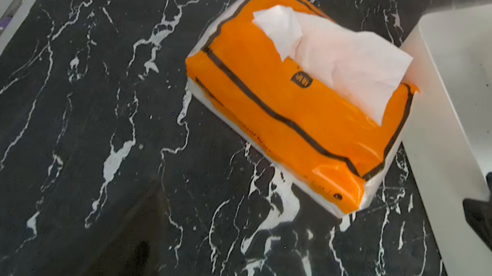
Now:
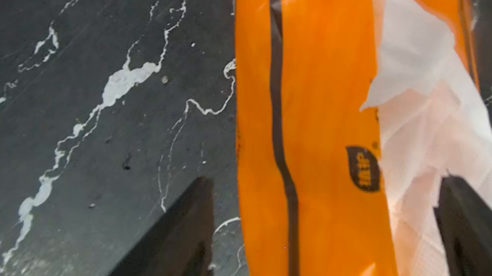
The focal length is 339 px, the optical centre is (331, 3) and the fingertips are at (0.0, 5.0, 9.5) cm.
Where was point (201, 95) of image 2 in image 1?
[168, 142]
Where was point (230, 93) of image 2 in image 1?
[187, 132]
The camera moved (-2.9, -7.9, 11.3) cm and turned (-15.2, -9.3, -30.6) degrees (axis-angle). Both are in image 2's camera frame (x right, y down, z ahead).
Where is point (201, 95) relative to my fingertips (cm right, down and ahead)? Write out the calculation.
In image 1: (168, 142)
Lens distortion: small
Corrected for the turn = (168, 142) rotated by (15.2, 9.3, 30.6) degrees = (214, -33)
Disparity in y = -33 − 95 = -128 px
Pixels from centre = -33 − 3 = -36 px
Depth = (focal length × move down − pixels from centre × move ahead) ÷ disparity = (339 × (-7.9) − (-36) × 11.3) ÷ (-128) = (-2678.1 − (-406.8)) ÷ (-128) = -2271.3 ÷ (-128) = 17.7 cm
Right of the camera ≈ -6.8 cm
Down from the camera ≈ 4.5 cm
Offset = (right, down, depth) − fingertips = (-6.8, 4.5, 17.7) − (0.0, 5.0, 9.5) = (-6.8, -0.5, 8.2) cm
If I closed now, would that point be between the fingertips? no
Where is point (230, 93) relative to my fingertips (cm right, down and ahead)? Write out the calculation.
In image 1: (187, 132)
Lens distortion: small
Corrected for the turn = (187, 132) rotated by (15.2, 9.3, 30.6) degrees = (232, -32)
Disparity in y = -32 − 93 = -125 px
Pixels from centre = -32 − 3 = -35 px
Depth = (focal length × move down − pixels from centre × move ahead) ÷ disparity = (339 × (-7.9) − (-35) × 11.3) ÷ (-125) = (-2678.1 − (-395.5)) ÷ (-125) = -2282.6 ÷ (-125) = 18.3 cm
Right of the camera ≈ -5.5 cm
Down from the camera ≈ 4.5 cm
Offset = (right, down, depth) − fingertips = (-5.5, 4.5, 18.3) − (0.0, 5.0, 9.5) = (-5.5, -0.5, 8.8) cm
If I closed now, would that point be between the fingertips? no
